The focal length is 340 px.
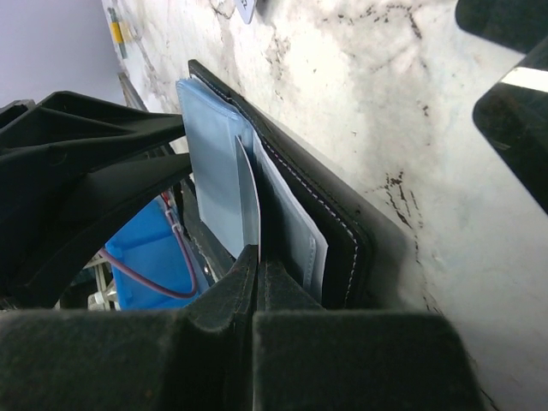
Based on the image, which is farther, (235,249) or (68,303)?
(68,303)

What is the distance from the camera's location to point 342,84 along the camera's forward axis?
83mm

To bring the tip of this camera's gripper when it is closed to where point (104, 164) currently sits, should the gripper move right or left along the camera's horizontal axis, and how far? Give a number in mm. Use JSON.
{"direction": "left", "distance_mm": 81}

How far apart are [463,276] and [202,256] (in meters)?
0.32

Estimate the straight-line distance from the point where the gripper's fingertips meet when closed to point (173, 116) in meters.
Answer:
0.11

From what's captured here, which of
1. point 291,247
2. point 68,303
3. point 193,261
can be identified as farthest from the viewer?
point 68,303

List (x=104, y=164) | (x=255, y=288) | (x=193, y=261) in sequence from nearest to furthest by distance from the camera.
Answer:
(x=255, y=288) → (x=104, y=164) → (x=193, y=261)

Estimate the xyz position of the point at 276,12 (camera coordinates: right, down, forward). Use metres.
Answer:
(0.000, -0.057, 0.098)

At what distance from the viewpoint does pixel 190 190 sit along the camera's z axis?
342 mm

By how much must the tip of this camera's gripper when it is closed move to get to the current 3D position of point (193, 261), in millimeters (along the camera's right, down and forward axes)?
(-112, 58, 330)

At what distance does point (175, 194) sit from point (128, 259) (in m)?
0.23

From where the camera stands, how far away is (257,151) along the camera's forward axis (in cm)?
13.0

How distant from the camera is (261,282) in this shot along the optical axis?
0.10m

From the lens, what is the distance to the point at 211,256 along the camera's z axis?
0.34 m

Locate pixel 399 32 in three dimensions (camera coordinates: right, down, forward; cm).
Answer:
(2.3, -3.3, 6.3)

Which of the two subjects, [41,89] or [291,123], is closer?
[291,123]

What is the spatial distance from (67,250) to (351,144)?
150 mm

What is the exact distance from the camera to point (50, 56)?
1.878 feet

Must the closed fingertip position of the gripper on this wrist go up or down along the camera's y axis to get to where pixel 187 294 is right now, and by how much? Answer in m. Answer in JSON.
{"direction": "down", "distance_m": 0.086}

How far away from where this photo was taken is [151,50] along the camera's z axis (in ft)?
0.94

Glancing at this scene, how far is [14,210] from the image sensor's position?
0.457 feet

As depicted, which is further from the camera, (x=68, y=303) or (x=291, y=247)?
(x=68, y=303)

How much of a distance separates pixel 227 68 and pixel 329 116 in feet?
0.24

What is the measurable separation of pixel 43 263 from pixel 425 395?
17.5 centimetres

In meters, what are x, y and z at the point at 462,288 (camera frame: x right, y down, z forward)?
(0.039, 0.017, 0.069)

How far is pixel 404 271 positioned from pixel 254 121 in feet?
0.25

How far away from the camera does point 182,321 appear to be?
1.46 inches
